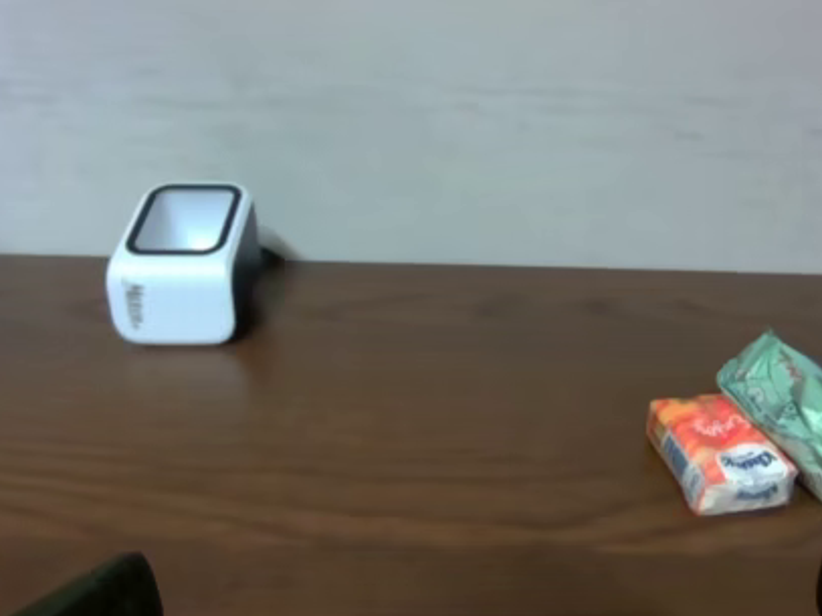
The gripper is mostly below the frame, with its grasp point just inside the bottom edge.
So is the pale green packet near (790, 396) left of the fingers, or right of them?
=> Going by the photo, right.
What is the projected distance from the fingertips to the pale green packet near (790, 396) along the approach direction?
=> The pale green packet near (790, 396): 24.2 cm.
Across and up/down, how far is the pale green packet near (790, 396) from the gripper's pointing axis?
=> Move 17.0 cm right and 9.3 cm down.
